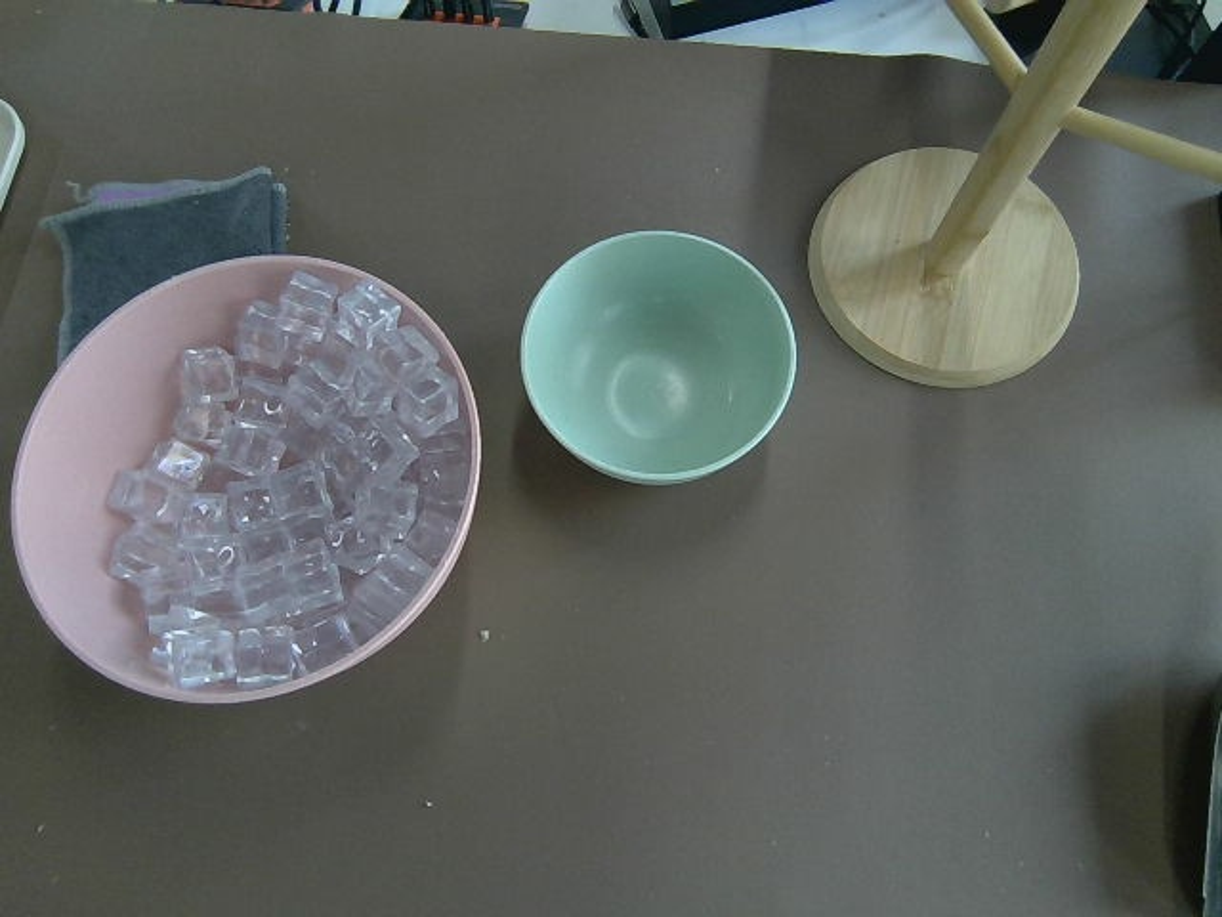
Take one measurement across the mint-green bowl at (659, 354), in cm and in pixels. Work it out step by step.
Real span ≈ 13.4 cm
Edges: (565, 263), (750, 448)
Span in the image = sqrt((750 - 565)^2 + (448 - 263)^2) = 262 px
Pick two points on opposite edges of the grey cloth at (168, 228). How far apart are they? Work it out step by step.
Real span ≈ 13.1 cm
Edges: (64, 279), (272, 178)
Span in the image = sqrt((272 - 64)^2 + (279 - 178)^2) = 231 px
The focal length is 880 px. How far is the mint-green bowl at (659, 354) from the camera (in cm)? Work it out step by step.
Distance from the camera = focal length * real span / span in the image = 880 * 13.4 / 262 = 45.0 cm
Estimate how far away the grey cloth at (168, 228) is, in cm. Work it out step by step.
Distance from the camera = focal length * real span / span in the image = 880 * 13.1 / 231 = 49.9 cm
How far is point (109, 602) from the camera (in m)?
0.39
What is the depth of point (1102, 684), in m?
0.43
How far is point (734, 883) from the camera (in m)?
0.41
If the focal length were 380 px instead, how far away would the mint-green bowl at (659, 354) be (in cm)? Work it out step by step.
Distance from the camera = focal length * real span / span in the image = 380 * 13.4 / 262 = 19.4 cm
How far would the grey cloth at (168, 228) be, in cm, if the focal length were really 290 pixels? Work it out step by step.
Distance from the camera = focal length * real span / span in the image = 290 * 13.1 / 231 = 16.4 cm
